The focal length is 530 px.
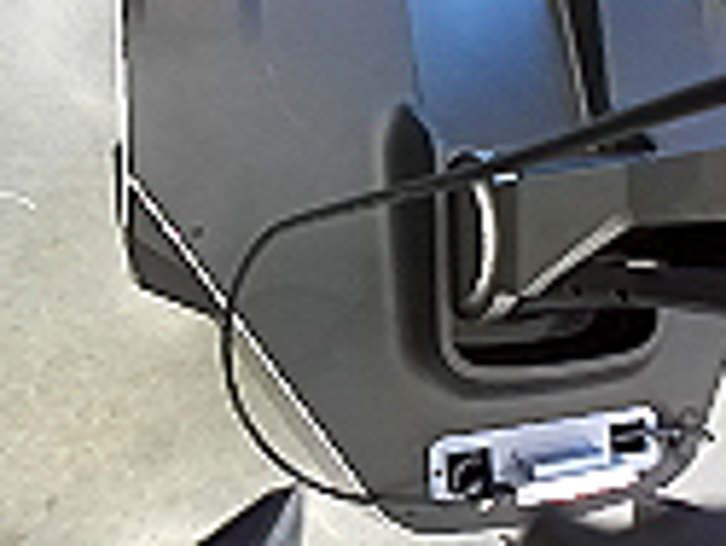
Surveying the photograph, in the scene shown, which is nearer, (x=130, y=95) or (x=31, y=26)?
(x=130, y=95)

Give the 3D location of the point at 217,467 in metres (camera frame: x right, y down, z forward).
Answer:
(-0.186, 0.251, 0.684)

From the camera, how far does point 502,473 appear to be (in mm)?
427

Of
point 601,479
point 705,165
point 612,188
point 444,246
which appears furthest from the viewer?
point 601,479

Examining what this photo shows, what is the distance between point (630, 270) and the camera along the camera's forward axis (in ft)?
0.954

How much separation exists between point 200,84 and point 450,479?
0.356 metres

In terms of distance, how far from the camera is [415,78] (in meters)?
0.423

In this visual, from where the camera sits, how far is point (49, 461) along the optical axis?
0.651m

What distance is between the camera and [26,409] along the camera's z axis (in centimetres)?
64.6

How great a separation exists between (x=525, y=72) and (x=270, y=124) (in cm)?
25.5

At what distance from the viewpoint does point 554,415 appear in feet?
1.458

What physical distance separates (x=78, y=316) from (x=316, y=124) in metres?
0.431

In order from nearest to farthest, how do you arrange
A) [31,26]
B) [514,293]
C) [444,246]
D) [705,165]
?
[705,165] → [514,293] → [444,246] → [31,26]

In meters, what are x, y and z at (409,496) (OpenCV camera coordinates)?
(0.036, 0.175, 0.411)

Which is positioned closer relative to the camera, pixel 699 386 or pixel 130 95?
pixel 130 95

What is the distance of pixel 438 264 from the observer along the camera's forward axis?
0.391 metres

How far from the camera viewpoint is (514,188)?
0.320 metres

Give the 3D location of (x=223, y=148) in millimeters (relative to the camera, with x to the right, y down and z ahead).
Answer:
(-102, -92, 390)

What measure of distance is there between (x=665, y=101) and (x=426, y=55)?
1.174ft

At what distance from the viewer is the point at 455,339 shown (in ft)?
1.404

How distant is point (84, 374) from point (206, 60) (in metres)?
0.450

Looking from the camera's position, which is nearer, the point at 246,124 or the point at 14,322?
the point at 246,124

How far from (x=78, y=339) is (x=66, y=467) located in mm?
152
